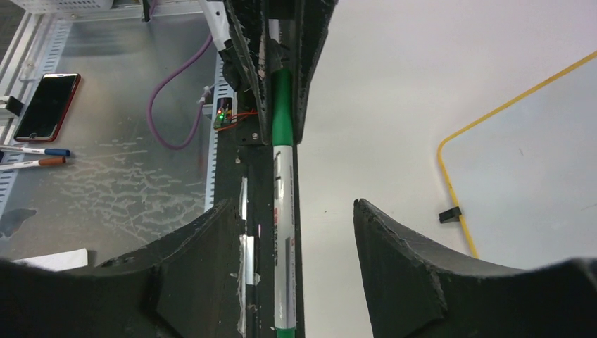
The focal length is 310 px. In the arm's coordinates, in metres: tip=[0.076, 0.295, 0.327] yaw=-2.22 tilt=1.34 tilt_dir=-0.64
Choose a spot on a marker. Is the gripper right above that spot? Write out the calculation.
Marker: pixel (284, 277)
Spot straight below the gripper: (294, 208)
Error right in the image ~ -0.005 m
Error up in the image ~ -0.033 m
Image right, in the arm's axes = (cos(yaw), sin(yaw)) = (cos(-2.22), sin(-2.22)) = (-0.605, -0.797)
Image up, in the arm's axes = (-sin(yaw), cos(yaw)) = (0.797, -0.605)
Move = error right * image right + error up * image up = -0.005 * (-0.605, -0.797) + (-0.033) * (0.797, -0.605) = (-0.023, 0.024) m
Goal = tip + move = (0.076, 0.295) + (-0.023, 0.024) = (0.053, 0.319) m
Distance to move = sqrt((-0.023)**2 + 0.024**2) = 0.033 m
Lined up (within 0.02 m)? 0.033 >= 0.02, so no
